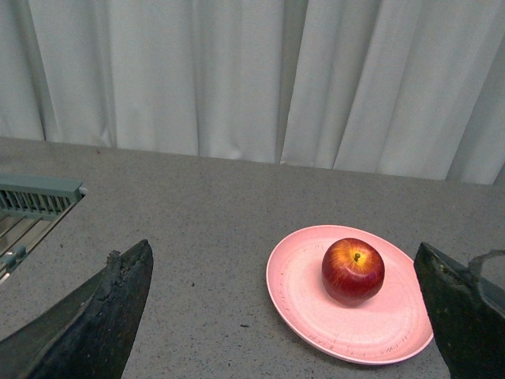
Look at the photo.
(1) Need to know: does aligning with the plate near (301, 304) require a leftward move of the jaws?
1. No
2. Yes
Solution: 1.
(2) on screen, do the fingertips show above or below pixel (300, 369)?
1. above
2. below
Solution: 1.
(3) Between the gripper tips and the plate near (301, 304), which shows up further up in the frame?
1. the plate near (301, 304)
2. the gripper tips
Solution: 2.
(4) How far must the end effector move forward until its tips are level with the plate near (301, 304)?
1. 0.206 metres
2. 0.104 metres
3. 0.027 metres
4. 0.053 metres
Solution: 1.
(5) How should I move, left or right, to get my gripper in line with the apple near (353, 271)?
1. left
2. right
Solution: 2.
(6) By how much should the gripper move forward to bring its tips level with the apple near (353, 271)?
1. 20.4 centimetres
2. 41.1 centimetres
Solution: 1.
